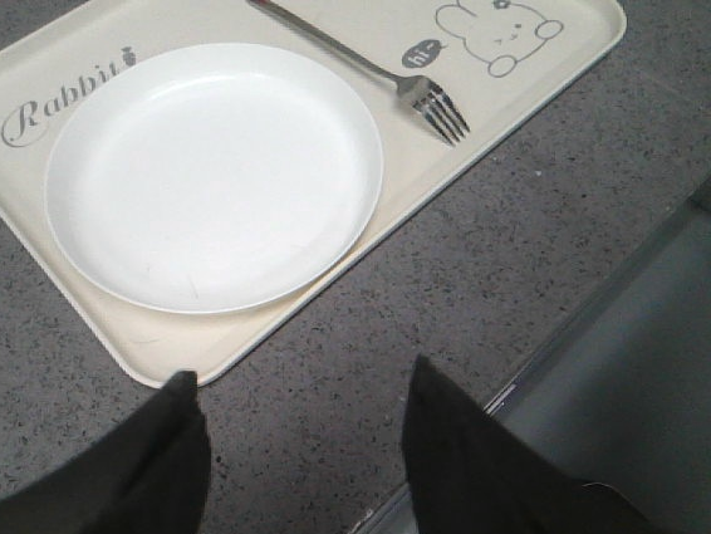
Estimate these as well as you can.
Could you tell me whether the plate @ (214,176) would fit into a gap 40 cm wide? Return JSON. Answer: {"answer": true}
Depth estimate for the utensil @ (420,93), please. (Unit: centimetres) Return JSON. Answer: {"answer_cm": 35.7}
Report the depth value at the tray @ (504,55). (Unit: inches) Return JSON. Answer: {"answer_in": 15.4}
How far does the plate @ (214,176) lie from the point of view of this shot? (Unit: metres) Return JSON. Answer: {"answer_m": 0.353}
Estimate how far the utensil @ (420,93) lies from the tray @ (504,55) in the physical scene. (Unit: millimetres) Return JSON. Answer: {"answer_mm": 75}
